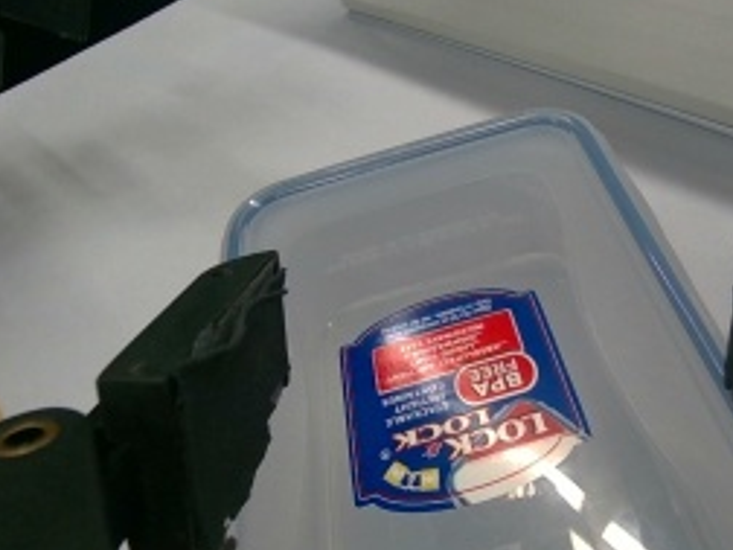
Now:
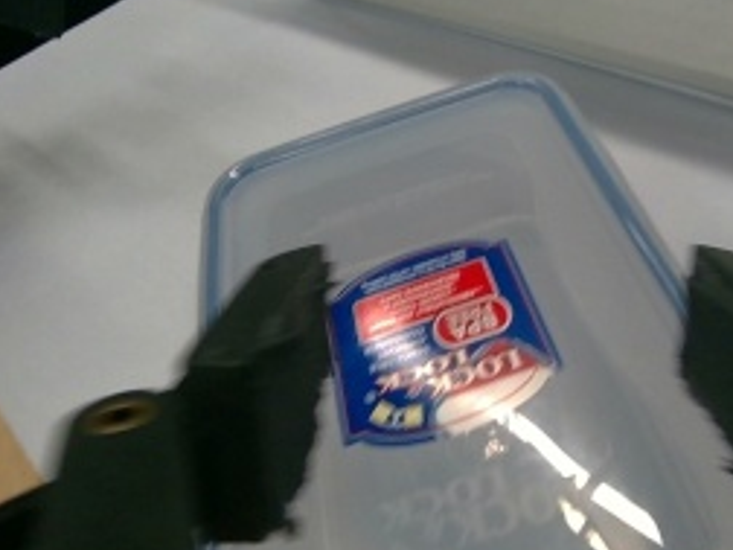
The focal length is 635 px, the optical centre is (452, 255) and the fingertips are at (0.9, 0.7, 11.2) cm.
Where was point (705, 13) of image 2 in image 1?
out of view
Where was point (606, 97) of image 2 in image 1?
[641, 135]
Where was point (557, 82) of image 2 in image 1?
[591, 122]
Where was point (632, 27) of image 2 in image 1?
[670, 64]
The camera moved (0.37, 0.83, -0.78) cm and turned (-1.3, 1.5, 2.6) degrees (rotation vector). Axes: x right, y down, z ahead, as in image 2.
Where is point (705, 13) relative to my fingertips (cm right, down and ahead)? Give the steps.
Match in image 1: out of view, so can't triangulate
Estimated depth ≈ 31.6 cm
Right of the camera ≈ 12.7 cm
Down from the camera ≈ -12.2 cm
From the fingertips = (right, down, depth) − fingertips = (12.7, -12.2, 31.6) − (0.9, 0.7, 11.2) = (11.8, -12.9, 20.4) cm
Is that point where the fingertips would close? no
